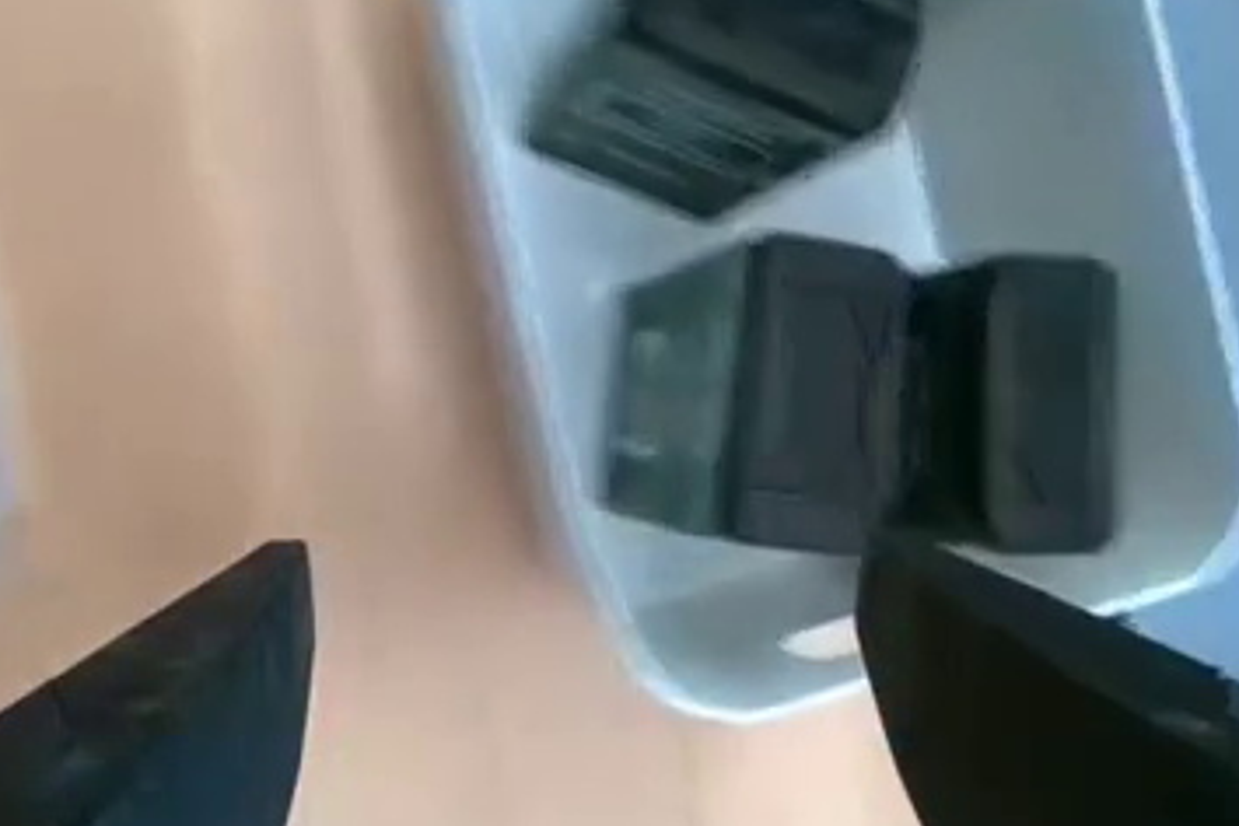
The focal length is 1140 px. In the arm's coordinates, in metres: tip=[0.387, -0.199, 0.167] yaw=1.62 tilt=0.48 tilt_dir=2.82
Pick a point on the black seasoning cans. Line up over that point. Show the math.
Black seasoning cans: pixel (855, 397)
Going straight down, the gripper lands at: (381, 550)
Offset right in the image ≈ 0.081 m
Offset up in the image ≈ 0.031 m
Image right, in the arm's axes = (cos(yaw), sin(yaw)) = (cos(1.62), sin(1.62)) = (-0.049, 0.999)
Image up, in the arm's axes = (-sin(yaw), cos(yaw)) = (-0.999, -0.049)
Move = offset right · image right + offset up · image up = 0.081 · (-0.049, 0.999) + 0.031 · (-0.999, -0.049) = (-0.035, 0.079) m
Goal = tip + move = (0.387, -0.199) + (-0.035, 0.079) = (0.352, -0.120) m
Length of the move = √((-0.035)² + 0.079²) = 0.086 m
Lined up before the move (within 0.02 m)? 0.086 ≥ 0.02, so no
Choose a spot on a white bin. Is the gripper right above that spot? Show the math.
White bin: pixel (1121, 99)
Going straight down, the gripper lands at: (381, 550)
Offset right in the image ≈ 0.144 m
Offset up in the image ≈ 0.095 m
Image right, in the arm's axes = (cos(yaw), sin(yaw)) = (cos(1.62), sin(1.62)) = (-0.049, 0.999)
Image up, in the arm's axes = (-sin(yaw), cos(yaw)) = (-0.999, -0.049)
Move = offset right · image right + offset up · image up = 0.144 · (-0.049, 0.999) + 0.095 · (-0.999, -0.049) = (-0.102, 0.139) m
Goal = tip + move = (0.387, -0.199) + (-0.102, 0.139) = (0.285, -0.060) m
Length of the move = √((-0.102)² + 0.139²) = 0.172 m
Lined up (within 0.02 m)? 0.172 ≥ 0.02, so no
